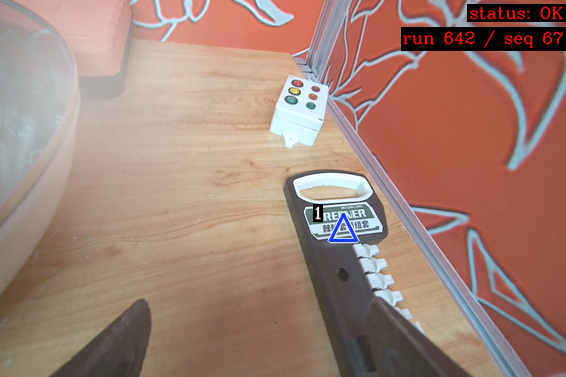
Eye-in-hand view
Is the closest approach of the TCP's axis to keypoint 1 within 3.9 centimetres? no
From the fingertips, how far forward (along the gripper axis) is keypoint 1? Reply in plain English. About 9.9 centimetres along the axis.
